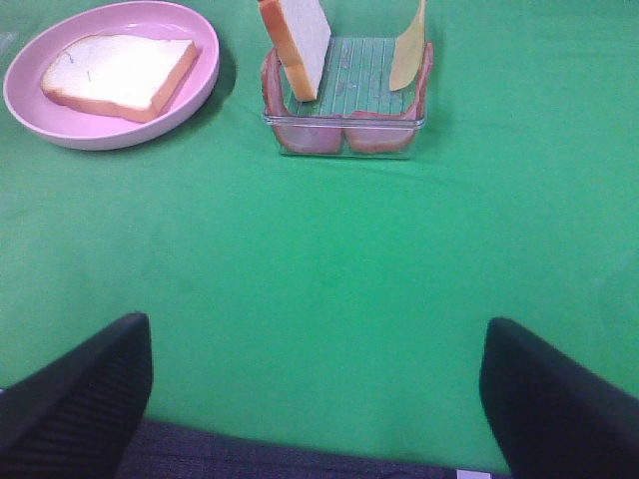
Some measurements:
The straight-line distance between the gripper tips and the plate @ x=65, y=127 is 0.444 metres.
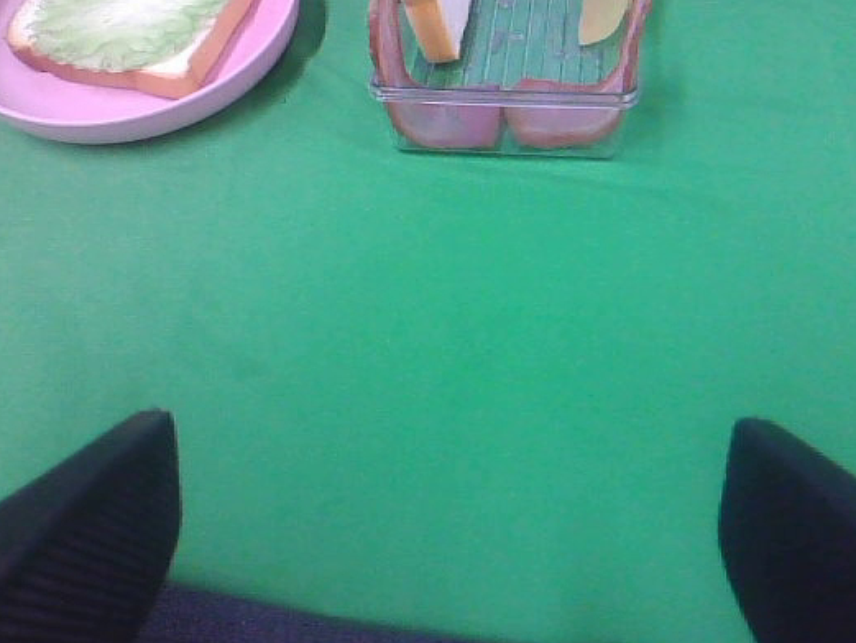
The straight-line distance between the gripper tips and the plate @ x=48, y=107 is 0.441 metres.
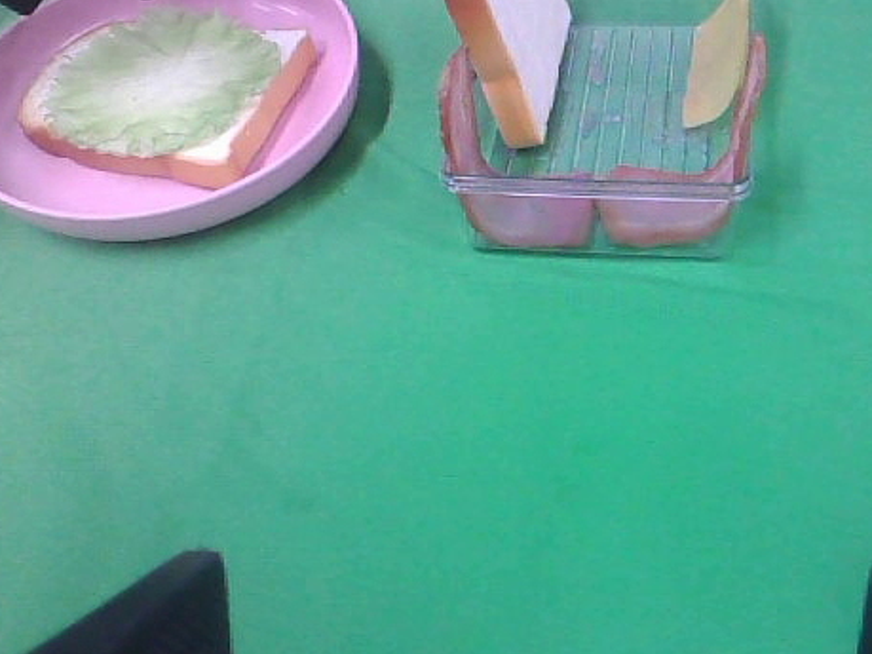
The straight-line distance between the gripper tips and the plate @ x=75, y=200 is 0.439 metres.
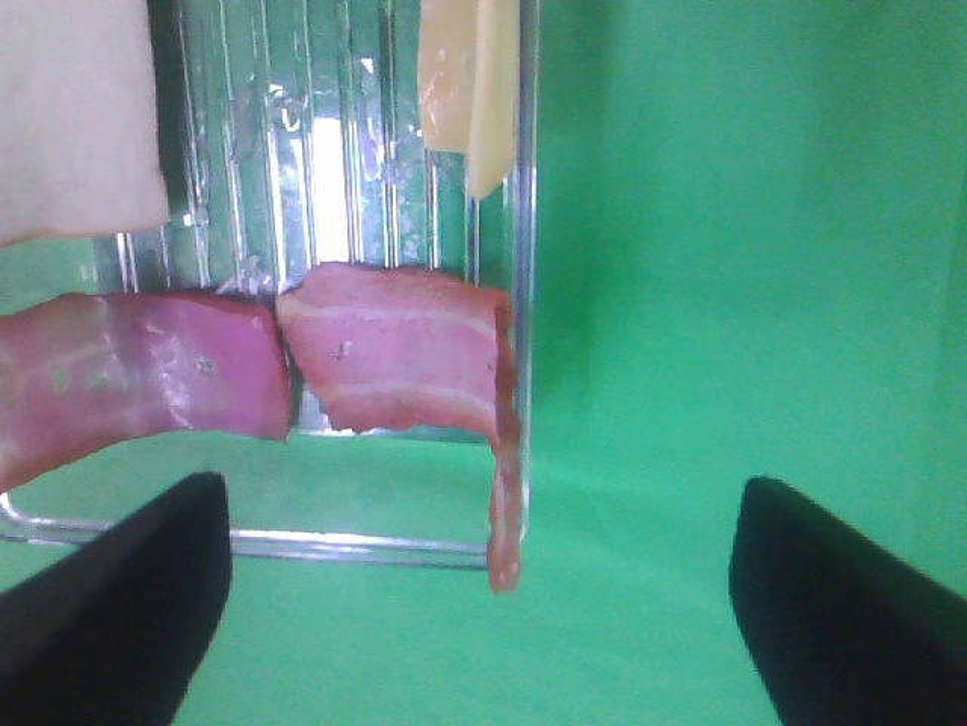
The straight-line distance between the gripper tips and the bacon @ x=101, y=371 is 0.137 metres.
